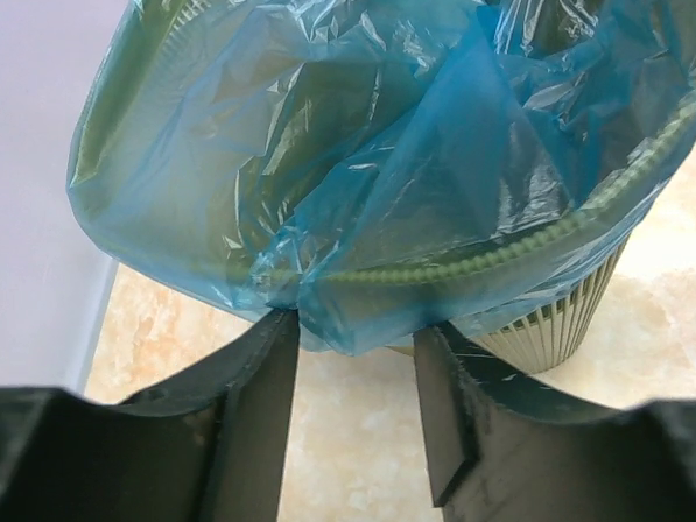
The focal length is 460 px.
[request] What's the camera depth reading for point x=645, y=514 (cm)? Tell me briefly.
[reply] It's about 4 centimetres away.
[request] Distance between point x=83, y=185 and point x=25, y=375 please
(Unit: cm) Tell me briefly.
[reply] About 49 centimetres, straight-line.
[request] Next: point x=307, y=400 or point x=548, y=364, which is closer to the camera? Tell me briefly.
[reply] Going with point x=548, y=364.
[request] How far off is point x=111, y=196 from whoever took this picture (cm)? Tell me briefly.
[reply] About 18 centimetres from the camera.
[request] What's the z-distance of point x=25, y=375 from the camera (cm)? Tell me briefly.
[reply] About 55 centimetres from the camera.
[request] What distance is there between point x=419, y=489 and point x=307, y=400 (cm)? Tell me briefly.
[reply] 13 centimetres
